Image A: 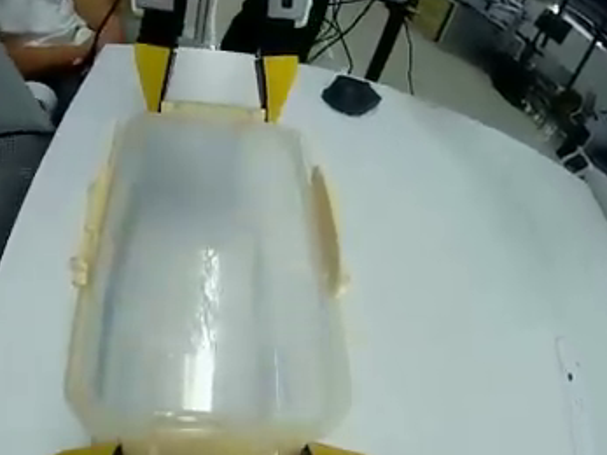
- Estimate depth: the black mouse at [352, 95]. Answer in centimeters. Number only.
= 47.3
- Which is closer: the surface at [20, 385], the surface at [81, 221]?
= surface at [20, 385]
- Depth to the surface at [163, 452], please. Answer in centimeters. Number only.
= 9.6
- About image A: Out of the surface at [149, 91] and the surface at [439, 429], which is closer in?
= surface at [149, 91]
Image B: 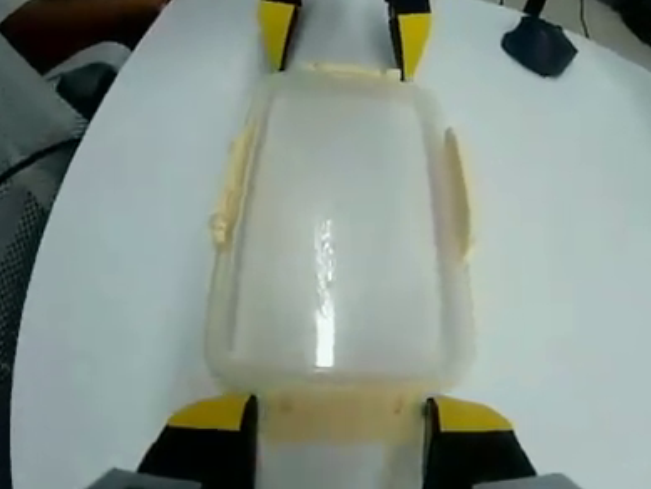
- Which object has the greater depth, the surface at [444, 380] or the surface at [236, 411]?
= surface at [444, 380]
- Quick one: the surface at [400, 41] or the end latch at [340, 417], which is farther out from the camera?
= surface at [400, 41]
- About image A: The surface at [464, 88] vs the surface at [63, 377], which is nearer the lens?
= surface at [63, 377]
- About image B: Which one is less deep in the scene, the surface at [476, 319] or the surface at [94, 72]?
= surface at [476, 319]
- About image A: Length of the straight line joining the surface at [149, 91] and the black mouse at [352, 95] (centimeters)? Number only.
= 33.5
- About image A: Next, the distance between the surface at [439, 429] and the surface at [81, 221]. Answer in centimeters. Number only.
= 33.2
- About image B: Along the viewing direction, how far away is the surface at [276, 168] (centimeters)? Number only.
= 17.6
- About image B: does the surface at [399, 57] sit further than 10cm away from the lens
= Yes.
